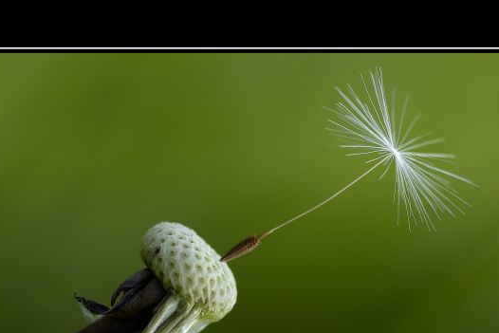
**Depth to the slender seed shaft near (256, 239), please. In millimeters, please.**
58 millimeters

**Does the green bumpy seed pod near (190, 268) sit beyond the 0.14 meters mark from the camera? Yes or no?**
no

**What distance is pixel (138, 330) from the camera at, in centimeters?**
6 centimeters

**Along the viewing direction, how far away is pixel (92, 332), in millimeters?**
58 millimeters

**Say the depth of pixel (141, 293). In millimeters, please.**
59 millimeters

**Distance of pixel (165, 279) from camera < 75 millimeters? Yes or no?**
yes

